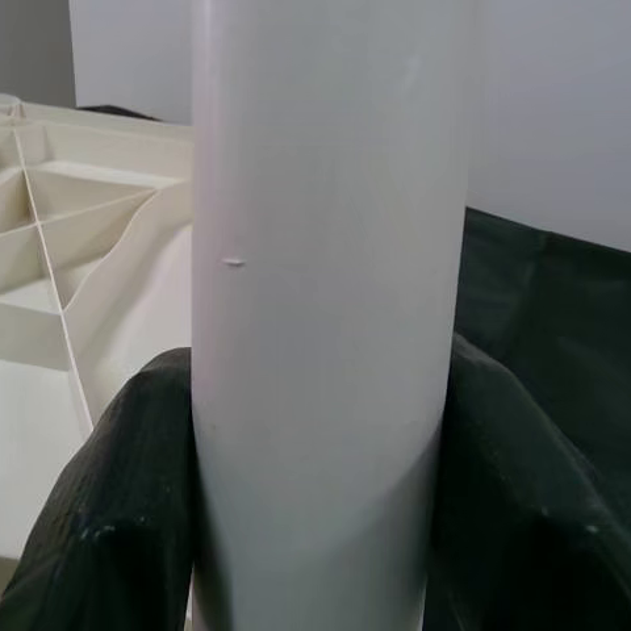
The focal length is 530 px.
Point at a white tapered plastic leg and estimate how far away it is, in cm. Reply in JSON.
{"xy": [329, 101], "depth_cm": 5.6}
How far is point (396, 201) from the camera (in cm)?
5.8
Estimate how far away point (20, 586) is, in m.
0.056
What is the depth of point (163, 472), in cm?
6.1
